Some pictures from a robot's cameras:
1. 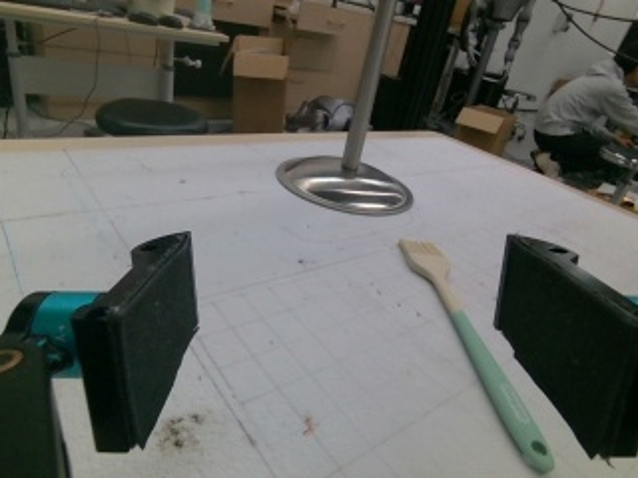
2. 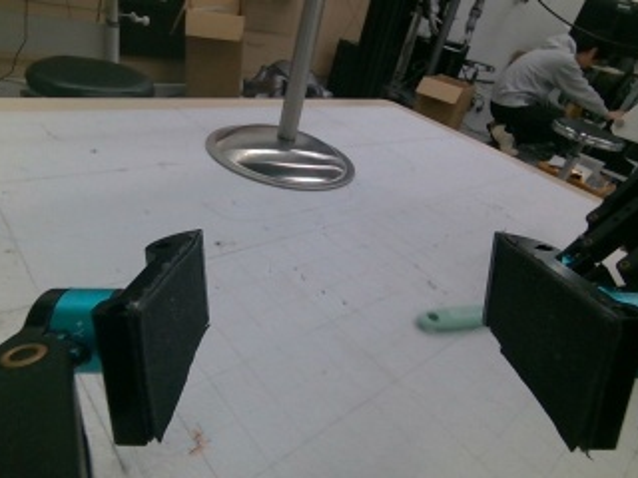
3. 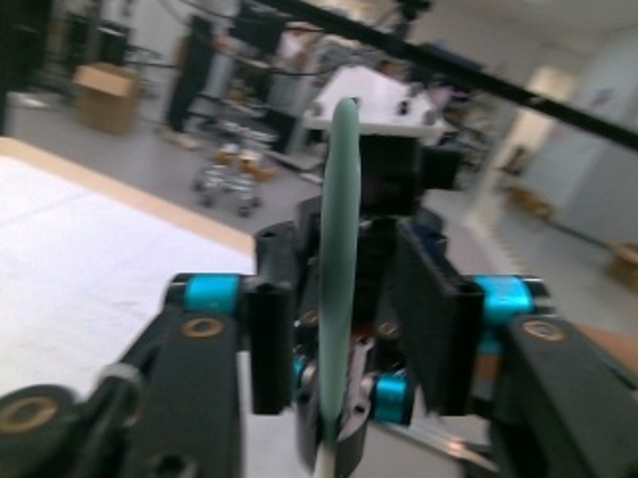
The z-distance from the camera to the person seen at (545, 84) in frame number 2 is 103.8 in.
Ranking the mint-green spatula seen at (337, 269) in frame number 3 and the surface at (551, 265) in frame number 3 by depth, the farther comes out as the surface at (551, 265) in frame number 3.
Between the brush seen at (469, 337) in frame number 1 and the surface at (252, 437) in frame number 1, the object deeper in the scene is the brush seen at (469, 337) in frame number 1.
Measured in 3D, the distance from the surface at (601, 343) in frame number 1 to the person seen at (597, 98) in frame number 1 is 119.2 in.
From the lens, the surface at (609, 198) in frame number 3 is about 151.2 in away.
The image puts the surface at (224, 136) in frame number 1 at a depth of 21.0 in.
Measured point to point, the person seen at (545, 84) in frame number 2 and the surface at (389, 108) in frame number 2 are 94.5 in apart.
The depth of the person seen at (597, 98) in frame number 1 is 99.7 in.
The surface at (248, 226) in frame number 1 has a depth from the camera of 13.6 in.
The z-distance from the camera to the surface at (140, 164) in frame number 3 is 97.2 in.
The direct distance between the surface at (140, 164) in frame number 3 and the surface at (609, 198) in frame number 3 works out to 150.5 in.
